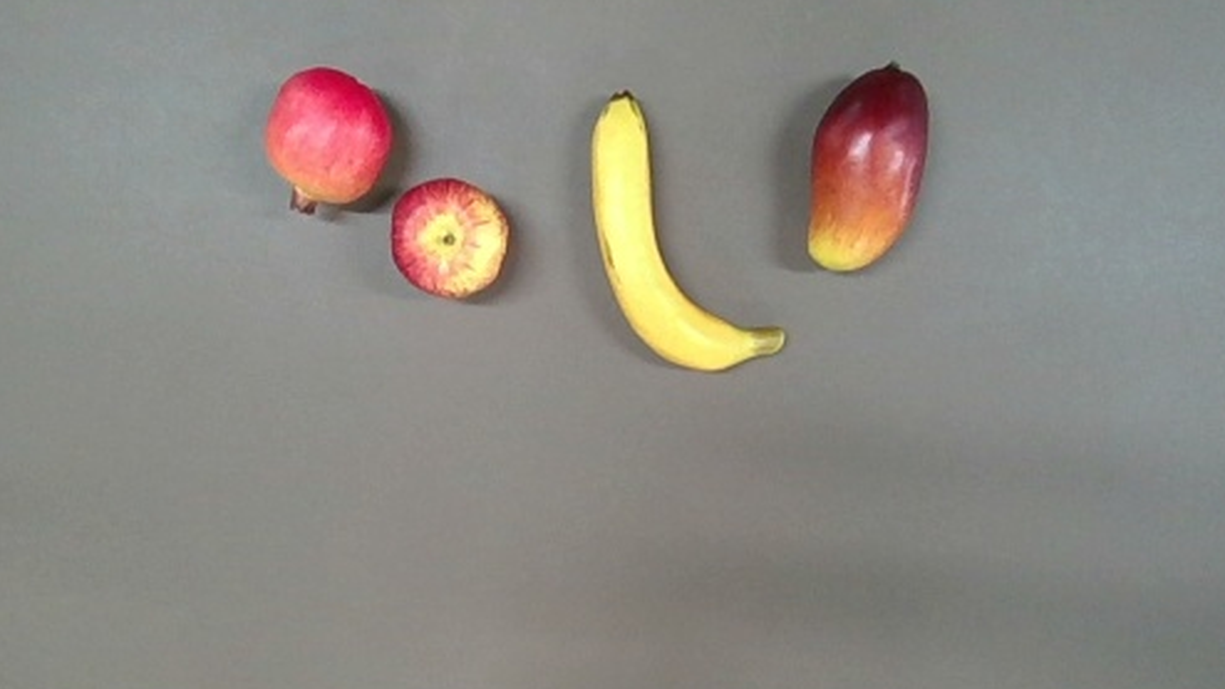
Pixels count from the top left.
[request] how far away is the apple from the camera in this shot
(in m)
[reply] Close to 0.583 m.
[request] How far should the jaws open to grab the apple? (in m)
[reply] Best guess: 0.070 m.
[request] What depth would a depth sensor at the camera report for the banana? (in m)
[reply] Roughly 0.605 m from the viewpoint.
